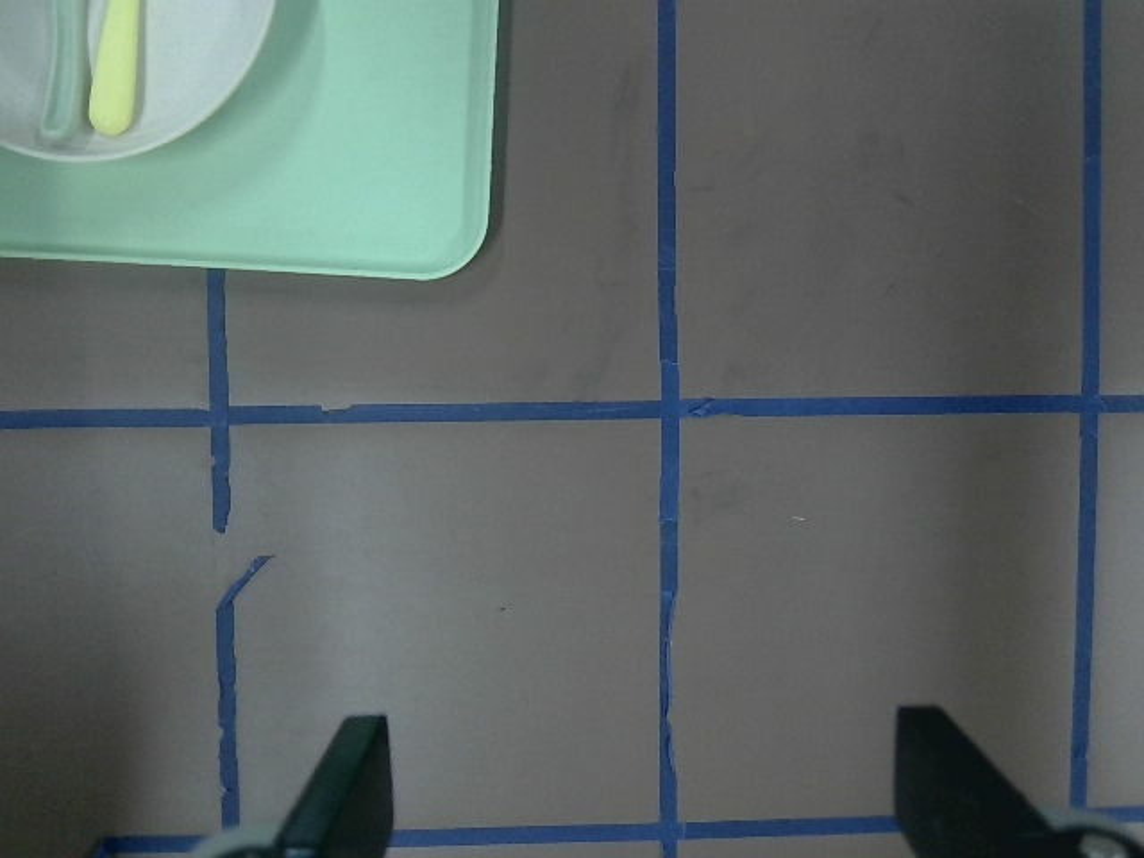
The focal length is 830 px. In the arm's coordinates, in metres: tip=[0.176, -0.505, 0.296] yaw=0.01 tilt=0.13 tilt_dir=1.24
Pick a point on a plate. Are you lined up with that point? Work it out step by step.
Plate: at (201, 43)
Spot straight below the gripper: (581, 545)
Error right in the image ≈ -0.195 m
Error up in the image ≈ 0.274 m
Image right, in the arm's axes = (cos(yaw), sin(yaw)) = (cos(0.01), sin(0.01)) = (1.000, 0.010)
Image up, in the arm's axes = (-sin(yaw), cos(yaw)) = (-0.010, 1.000)
Move = error right · image right + error up · image up = -0.195 · (1.000, 0.010) + 0.274 · (-0.010, 1.000) = (-0.198, 0.272) m
New position = tip + move = (0.176, -0.505) + (-0.198, 0.272) = (-0.022, -0.233) m
Distance to move = √((-0.198)² + 0.272²) = 0.336 m
Lined up (within 0.02 m)? 0.336 ≥ 0.02, so no
